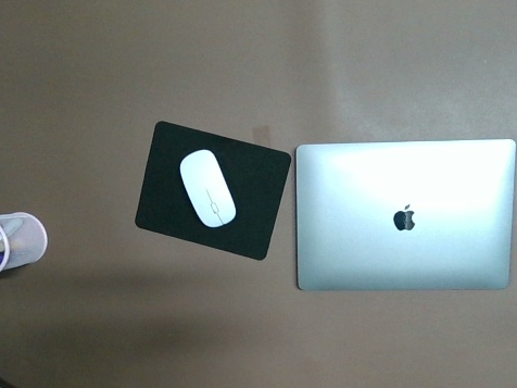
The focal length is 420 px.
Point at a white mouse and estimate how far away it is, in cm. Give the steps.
Pixel: (199, 169)
Endpoints: (192, 152), (221, 225)
Size in the image = √((221 - 192)² + (225 - 152)²) = 79 px
True size ≈ 11.1 cm
Distance from the camera = focal length × true size / size in the image = 420 × 11.1 / 79 = 59.0 cm
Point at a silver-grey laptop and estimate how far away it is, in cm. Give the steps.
Pixel: (410, 214)
Endpoints: (296, 216), (512, 213)
Size in the image = √((512 - 296)² + (216 - 213)²) = 216 px
True size ≈ 30.2 cm
Distance from the camera = focal length × true size / size in the image = 420 × 30.2 / 216 = 58.7 cm
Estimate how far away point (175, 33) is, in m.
0.60
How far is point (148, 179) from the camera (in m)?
0.62
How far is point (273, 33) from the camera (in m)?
0.58
